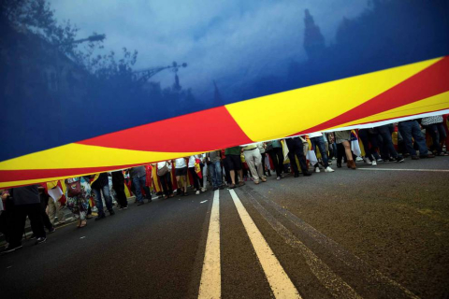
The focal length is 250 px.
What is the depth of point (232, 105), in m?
1.46
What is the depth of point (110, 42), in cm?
140.9
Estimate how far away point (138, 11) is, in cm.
142.1
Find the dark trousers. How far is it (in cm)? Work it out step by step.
Location: (21, 220)
Endpoints: (14, 245), (37, 204)
Size in pixels = sqrt((37 - 14)^2 + (245 - 204)^2) = 47 px
Actual size: about 89.9 cm
Depth = focal length * actual size / size in pixels = 250 * 89.9 / 47 = 478.2 cm
